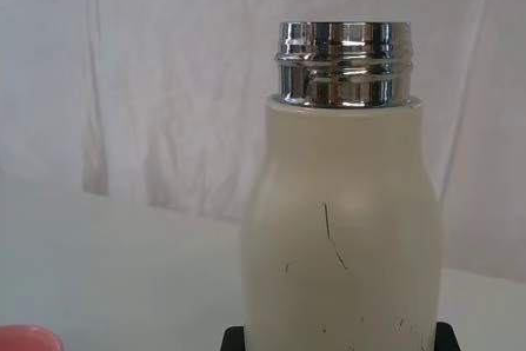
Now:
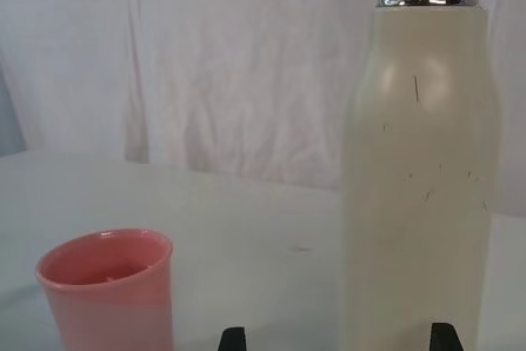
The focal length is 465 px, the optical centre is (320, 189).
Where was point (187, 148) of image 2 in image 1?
[147, 179]
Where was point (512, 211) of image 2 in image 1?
[488, 264]
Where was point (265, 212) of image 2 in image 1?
[218, 263]
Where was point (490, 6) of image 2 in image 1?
[467, 46]
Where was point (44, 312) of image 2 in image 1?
out of view
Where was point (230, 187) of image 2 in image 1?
[185, 229]
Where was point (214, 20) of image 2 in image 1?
[177, 46]
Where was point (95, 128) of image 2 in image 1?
[52, 153]
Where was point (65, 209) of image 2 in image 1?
out of view
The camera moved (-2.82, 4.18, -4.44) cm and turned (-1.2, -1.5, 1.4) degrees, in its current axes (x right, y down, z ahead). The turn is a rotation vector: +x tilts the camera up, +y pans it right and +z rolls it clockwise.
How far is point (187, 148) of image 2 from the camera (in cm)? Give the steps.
Match in image 1: (147, 179)
Lens distortion: small
With the camera's turn undone = (147, 179) rotated by (1.2, 1.5, -1.4) degrees = (160, 173)
Shift in x = 160 − 187 = -27 px
Pixels from centre = 160 − 320 = -160 px
Depth = (focal length × move right − pixels from centre × move ahead) / shift = (465 × (-2.82) − (-160) × (-4.44)) / (-27) = (-1311.3 − 710.4) / (-27) = -2021.7 / (-27) = 74.9 cm
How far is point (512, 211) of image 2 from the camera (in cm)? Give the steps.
Match in image 1: (488, 264)
Lens distortion: small
With the camera's turn undone = (488, 264) rotated by (1.2, 1.5, -1.4) degrees = (503, 250)
Shift in y = 250 − 211 = 39 px
Pixels from centre = 250 − 189 = 61 px
Depth = (focal length × move down − pixels from centre × move ahead) / shift = (465 × 4.18 − 61 × (-4.44)) / 39 = (1943.7 − (-270.84)) / 39 = 2214.54 / 39 = 56.8 cm
